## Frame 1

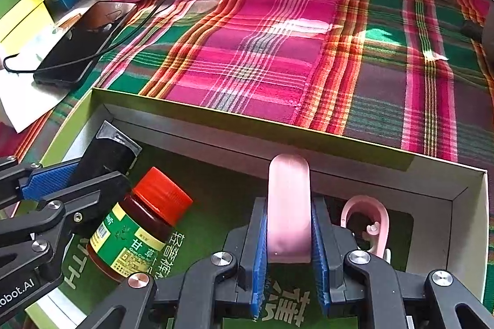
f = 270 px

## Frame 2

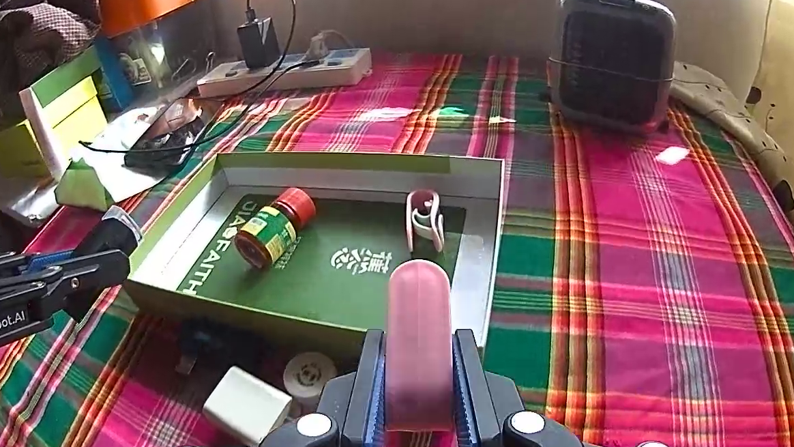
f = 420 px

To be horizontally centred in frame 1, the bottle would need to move right.
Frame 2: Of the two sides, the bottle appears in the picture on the left.
